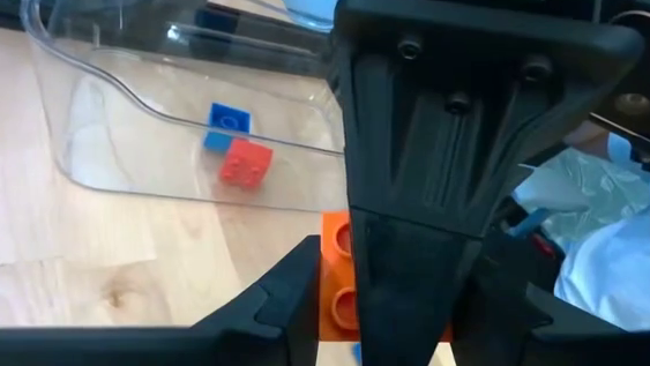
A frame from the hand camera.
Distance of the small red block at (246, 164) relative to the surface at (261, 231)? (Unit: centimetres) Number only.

5.4

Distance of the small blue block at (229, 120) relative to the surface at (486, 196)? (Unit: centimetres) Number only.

29.1

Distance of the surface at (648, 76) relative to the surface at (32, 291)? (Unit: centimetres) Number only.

28.7

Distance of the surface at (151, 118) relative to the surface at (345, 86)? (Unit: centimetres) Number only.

27.5

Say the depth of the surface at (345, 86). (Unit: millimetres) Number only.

84

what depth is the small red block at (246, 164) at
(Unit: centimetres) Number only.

29.9

